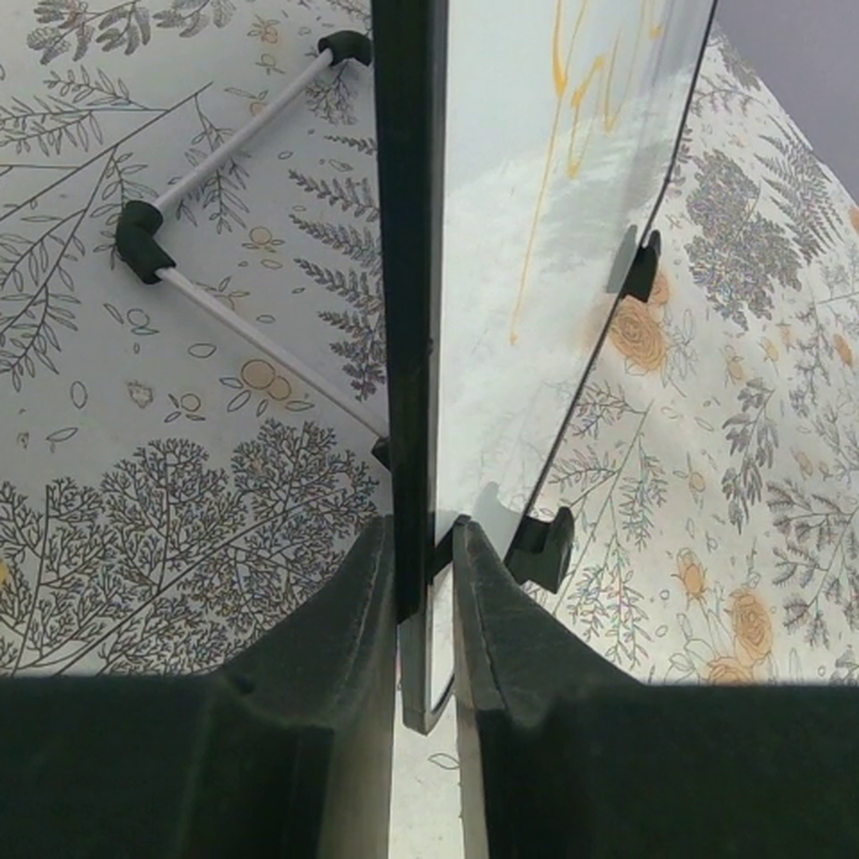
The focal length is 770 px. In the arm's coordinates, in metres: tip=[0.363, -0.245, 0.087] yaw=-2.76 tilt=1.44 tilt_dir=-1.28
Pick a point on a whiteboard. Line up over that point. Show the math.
Whiteboard: pixel (571, 70)
Spot straight below the gripper: (429, 534)
Gap right in the picture ≈ -0.018 m, ignoring height (the point only appears right of the landing spot because of the viewpoint)
Gap up in the picture ≈ 0.047 m
Picture right, in the arm's axes = (cos(yaw), sin(yaw)) = (cos(-2.76), sin(-2.76)) = (-0.928, -0.372)
Picture up, in the arm's axes = (-sin(yaw), cos(yaw)) = (0.372, -0.928)
Move = gap right × picture right + gap up × picture up = -0.018 × (-0.928, -0.372) + 0.047 × (0.372, -0.928) = (0.034, -0.037) m
New position = tip + move = (0.363, -0.245) + (0.034, -0.037) = (0.397, -0.282) m
Length of the move = √(0.034² + (-0.037)²) = 0.050 m
Already lined up (within 0.02 m)? 0.050 ≥ 0.02, so no
